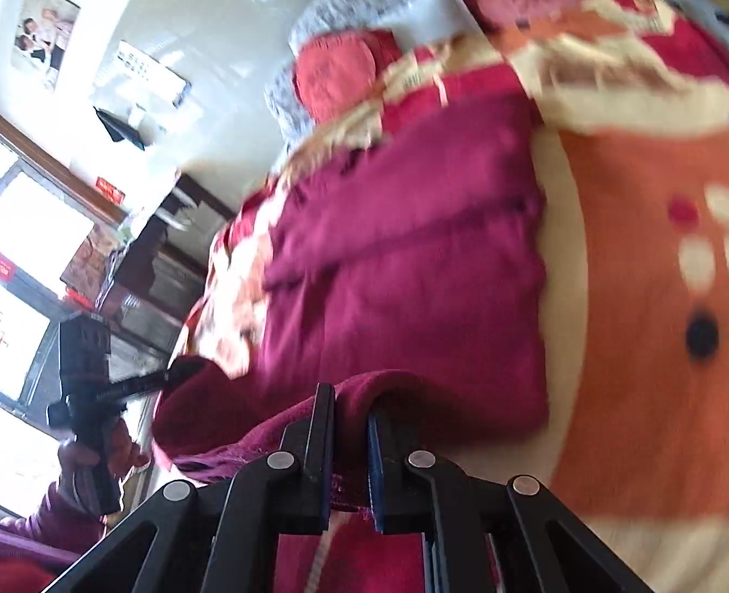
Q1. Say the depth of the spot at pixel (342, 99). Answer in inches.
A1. It's roughly 31.3 in from the lens.

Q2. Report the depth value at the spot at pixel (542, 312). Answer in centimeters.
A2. I'd say 20.9 cm.

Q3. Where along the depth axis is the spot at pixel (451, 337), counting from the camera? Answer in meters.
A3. Its depth is about 0.233 m.

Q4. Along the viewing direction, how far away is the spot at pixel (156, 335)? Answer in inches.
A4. Close to 81.3 in.

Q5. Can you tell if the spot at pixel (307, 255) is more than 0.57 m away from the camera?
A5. no

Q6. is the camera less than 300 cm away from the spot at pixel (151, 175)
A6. yes

